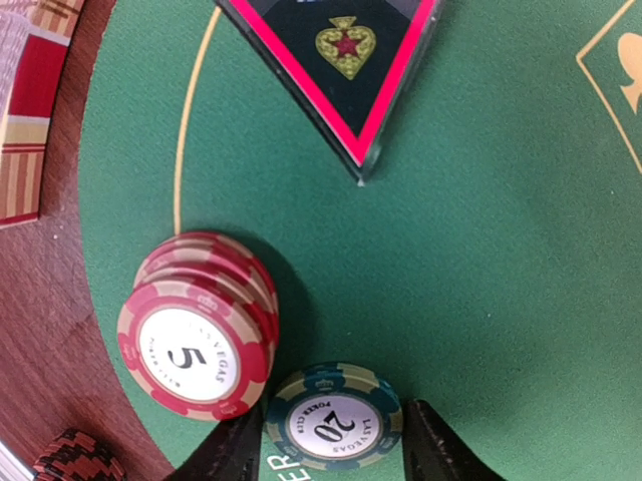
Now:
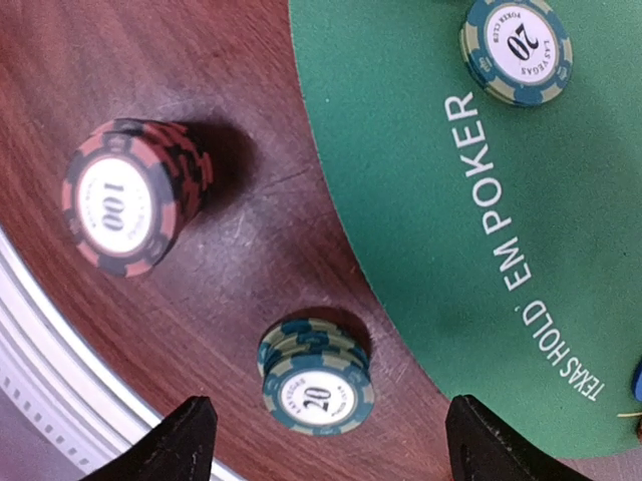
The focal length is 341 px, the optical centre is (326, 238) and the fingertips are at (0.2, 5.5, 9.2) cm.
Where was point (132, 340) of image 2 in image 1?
out of view
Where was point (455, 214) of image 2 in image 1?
out of view
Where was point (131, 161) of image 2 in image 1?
out of view
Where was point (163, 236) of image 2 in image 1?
out of view
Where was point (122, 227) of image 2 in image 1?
out of view
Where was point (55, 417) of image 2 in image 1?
out of view
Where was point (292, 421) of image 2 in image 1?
out of view
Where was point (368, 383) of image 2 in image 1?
out of view
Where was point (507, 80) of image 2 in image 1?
[316, 459]
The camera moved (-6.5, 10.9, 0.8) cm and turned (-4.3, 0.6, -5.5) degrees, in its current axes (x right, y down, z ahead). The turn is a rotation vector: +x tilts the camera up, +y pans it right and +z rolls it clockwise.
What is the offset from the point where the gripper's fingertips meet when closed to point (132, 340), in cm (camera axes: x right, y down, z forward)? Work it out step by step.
In image 1: out of view, so can't triangulate
Estimated depth ≈ 12.9 cm
Right of the camera ≈ -8.5 cm
Down from the camera ≈ 4.5 cm
Offset = (right, down, depth) − fingertips = (-8.5, 4.5, 12.9) − (0.2, 5.5, 9.2) = (-8.7, -1.0, 3.7) cm
Between the fingers? no
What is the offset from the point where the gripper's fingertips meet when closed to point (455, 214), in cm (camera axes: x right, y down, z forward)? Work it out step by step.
In image 1: out of view, so can't triangulate
Estimated depth ≈ 10.5 cm
Right of the camera ≈ 4.2 cm
Down from the camera ≈ -0.8 cm
Offset = (right, down, depth) − fingertips = (4.2, -0.8, 10.5) − (0.2, 5.5, 9.2) = (4.0, -6.3, 1.3) cm
Between the fingers? no
